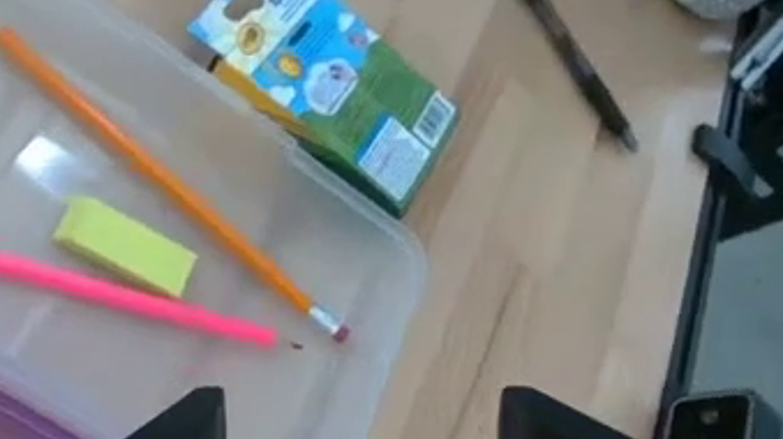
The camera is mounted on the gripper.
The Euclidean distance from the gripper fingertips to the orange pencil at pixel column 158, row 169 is 8 in.
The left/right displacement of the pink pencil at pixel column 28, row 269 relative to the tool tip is 4 in to the left.
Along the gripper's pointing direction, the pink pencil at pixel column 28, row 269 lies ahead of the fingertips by 6 in.
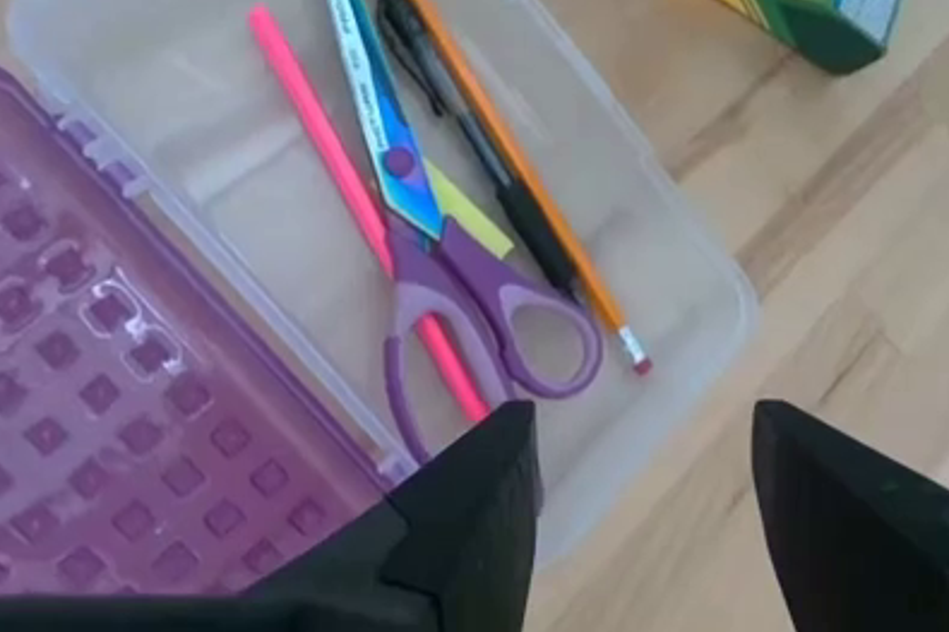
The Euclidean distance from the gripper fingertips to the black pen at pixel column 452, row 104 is 8 in.
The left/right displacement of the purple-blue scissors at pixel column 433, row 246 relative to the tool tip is 2 in to the left.
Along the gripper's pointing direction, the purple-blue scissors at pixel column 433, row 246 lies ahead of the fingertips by 6 in.
